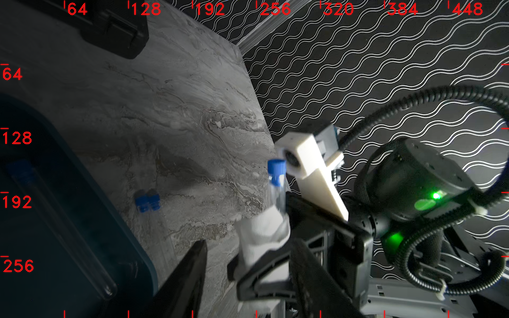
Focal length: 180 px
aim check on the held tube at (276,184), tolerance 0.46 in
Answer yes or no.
No
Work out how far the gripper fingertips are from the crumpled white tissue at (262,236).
Approximately 1.9 in
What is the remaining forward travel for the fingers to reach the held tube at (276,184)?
Approximately 2.5 in
